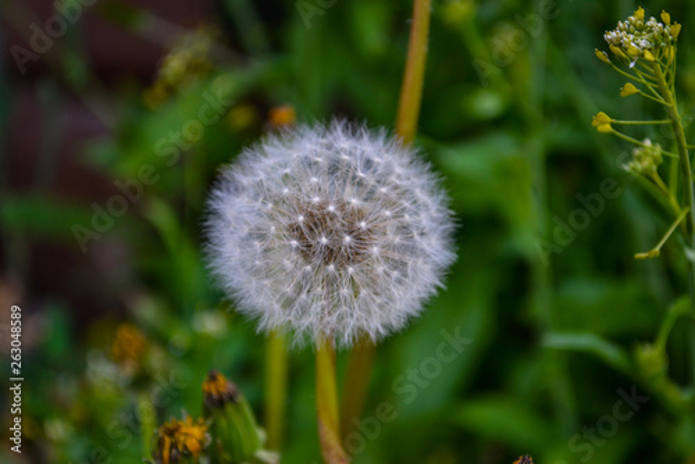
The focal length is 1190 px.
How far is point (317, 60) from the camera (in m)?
0.322
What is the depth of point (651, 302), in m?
0.265
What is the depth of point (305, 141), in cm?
20.9
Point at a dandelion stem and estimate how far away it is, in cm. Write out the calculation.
Location: (275, 388)
Edges: (274, 449), (275, 332)
Size in pixels = sqrt((275 - 274)**2 + (449 - 332)**2) = 117 px
Physical size ~ 2.6 cm
Depth = focal length * physical size / size in pixels = 1190 * 2.6 / 117 = 26.4 cm
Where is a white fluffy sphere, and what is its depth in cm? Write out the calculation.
Location: (330, 234)
Edges: (207, 222), (449, 245)
Size in pixels = sqrt((449 - 207)**2 + (245 - 222)**2) = 243 px
Physical size ~ 4.2 cm
Depth = focal length * physical size / size in pixels = 1190 * 4.2 / 243 = 20.6 cm
